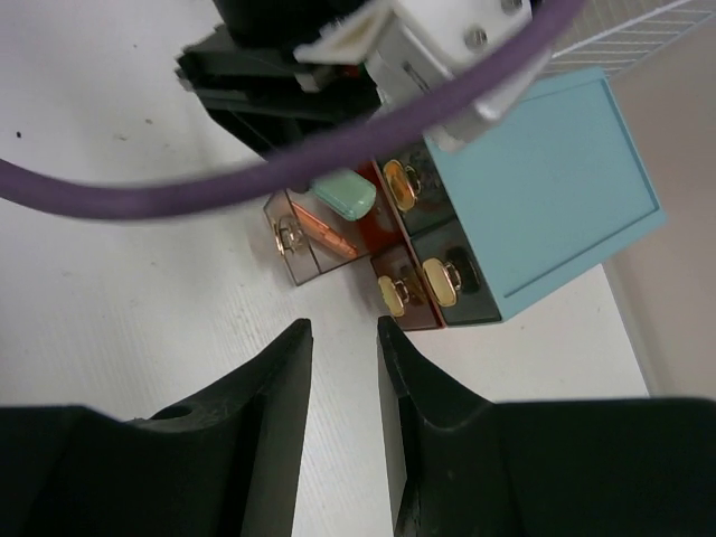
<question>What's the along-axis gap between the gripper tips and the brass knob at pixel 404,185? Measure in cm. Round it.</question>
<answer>18 centimeters</answer>
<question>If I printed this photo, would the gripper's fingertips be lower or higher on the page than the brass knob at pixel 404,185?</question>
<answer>lower</answer>
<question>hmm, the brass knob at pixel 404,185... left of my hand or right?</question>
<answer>right</answer>
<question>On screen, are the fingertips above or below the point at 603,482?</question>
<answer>above</answer>
